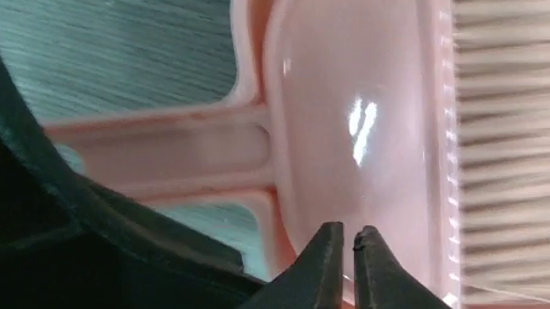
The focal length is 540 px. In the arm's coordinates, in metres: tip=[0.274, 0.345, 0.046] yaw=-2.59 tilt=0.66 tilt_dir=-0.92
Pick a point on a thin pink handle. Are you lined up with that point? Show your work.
Thin pink handle: at (172, 156)
Spot straight below the gripper: (354, 206)
Gap right in the picture ~ -0.045 m
Gap up in the picture ~ 0.024 m
Picture right, in the arm's axes = (cos(yaw), sin(yaw)) = (cos(-2.59), sin(-2.59)) = (-0.852, -0.524)
Picture up, in the arm's axes = (-sin(yaw), cos(yaw)) = (0.524, -0.852)
Move = gap right * picture right + gap up * picture up = -0.045 * (-0.852, -0.524) + 0.024 * (0.524, -0.852) = (0.051, 0.003) m
Goal = tip + move = (0.274, 0.345) + (0.051, 0.003) = (0.325, 0.348) m
Length of the move = sqrt(0.051**2 + 0.003**2) = 0.051 m
Lined up (within 0.02 m)? 0.051 >= 0.02, so no
